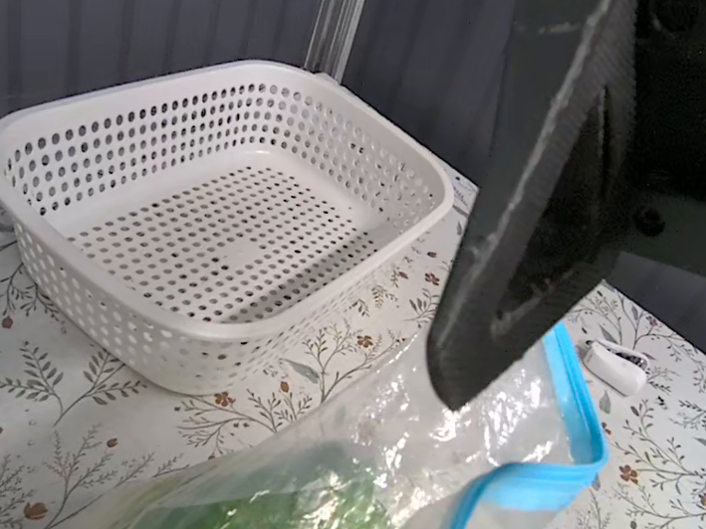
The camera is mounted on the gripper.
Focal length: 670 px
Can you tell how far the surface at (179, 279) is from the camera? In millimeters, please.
Close to 537 millimeters.
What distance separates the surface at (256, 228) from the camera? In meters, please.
Somewhere near 0.616 meters.
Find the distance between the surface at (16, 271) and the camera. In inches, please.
The camera is 19.7 inches from the surface at (16, 271).
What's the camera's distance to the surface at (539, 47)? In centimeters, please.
The camera is 11.8 centimeters from the surface at (539, 47).
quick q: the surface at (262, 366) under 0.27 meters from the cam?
Nope.
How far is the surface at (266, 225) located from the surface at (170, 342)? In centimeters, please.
Looks like 22.6 centimeters.
